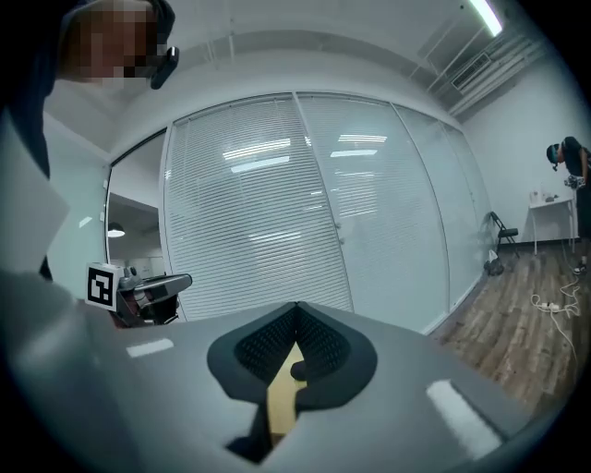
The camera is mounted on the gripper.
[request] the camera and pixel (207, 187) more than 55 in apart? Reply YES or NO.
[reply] NO
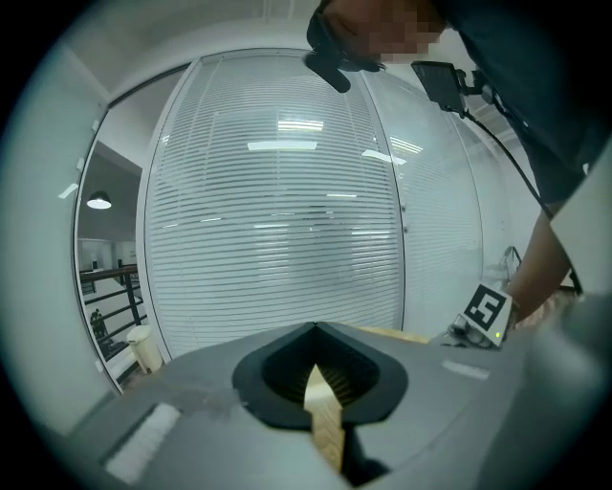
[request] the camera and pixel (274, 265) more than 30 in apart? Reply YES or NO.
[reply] NO
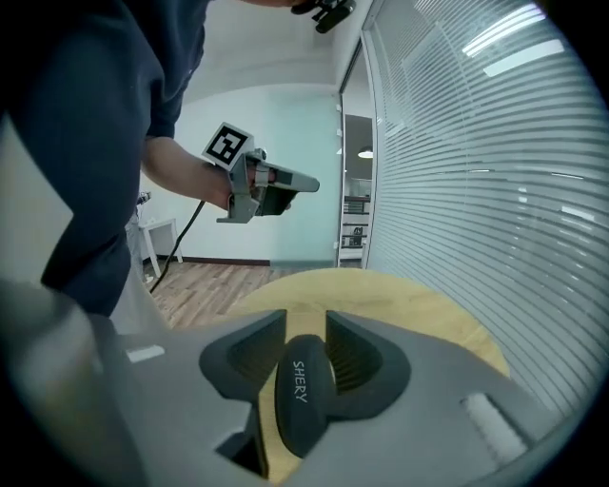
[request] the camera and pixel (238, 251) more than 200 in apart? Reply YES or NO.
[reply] NO
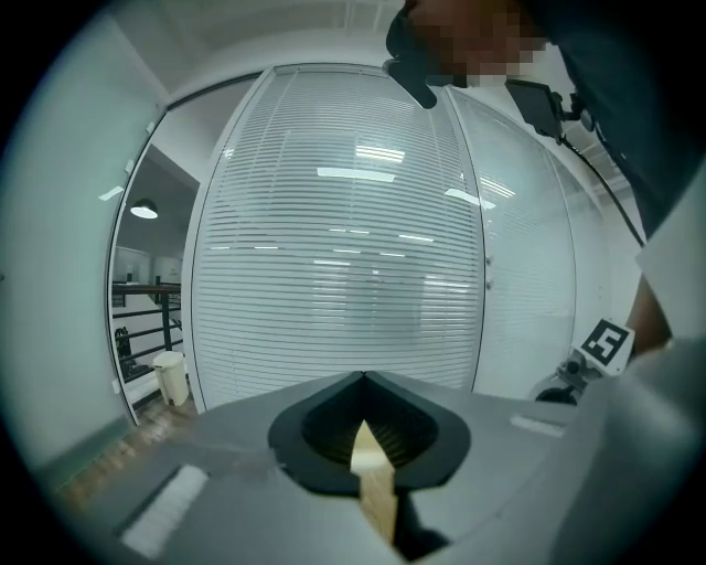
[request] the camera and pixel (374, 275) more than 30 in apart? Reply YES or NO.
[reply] NO
